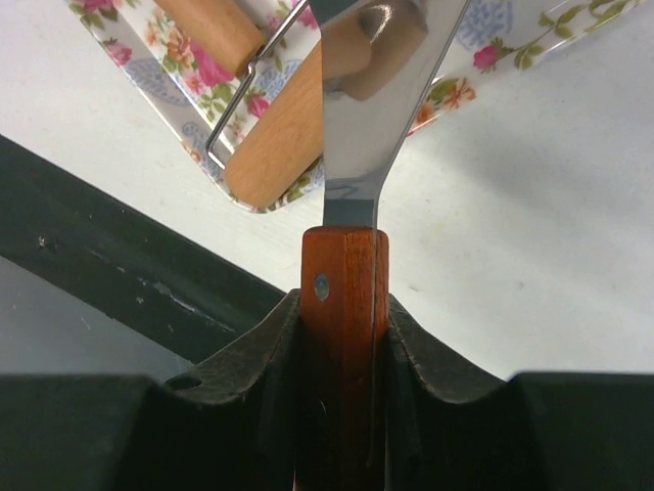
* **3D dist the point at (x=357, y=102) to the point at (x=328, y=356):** 6.4cm
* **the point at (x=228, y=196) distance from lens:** 24.2cm
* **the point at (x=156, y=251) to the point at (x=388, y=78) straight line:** 25.3cm
